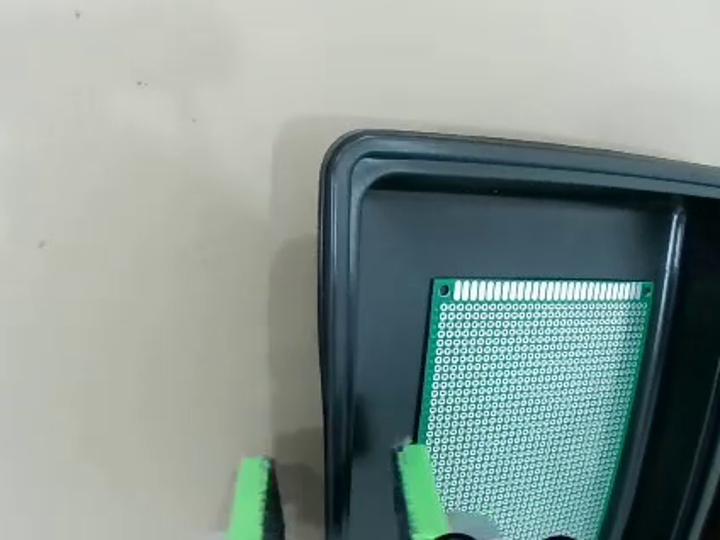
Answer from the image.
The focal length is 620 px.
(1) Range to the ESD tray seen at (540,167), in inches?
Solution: 5.2 inches
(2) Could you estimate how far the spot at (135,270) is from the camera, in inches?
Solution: 5.6 inches
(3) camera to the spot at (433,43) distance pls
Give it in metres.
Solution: 0.152 metres
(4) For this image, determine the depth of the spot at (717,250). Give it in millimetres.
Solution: 169 millimetres
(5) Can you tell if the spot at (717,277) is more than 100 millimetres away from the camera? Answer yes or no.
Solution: yes
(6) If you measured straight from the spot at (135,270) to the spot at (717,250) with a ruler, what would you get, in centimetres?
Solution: 16.8 centimetres
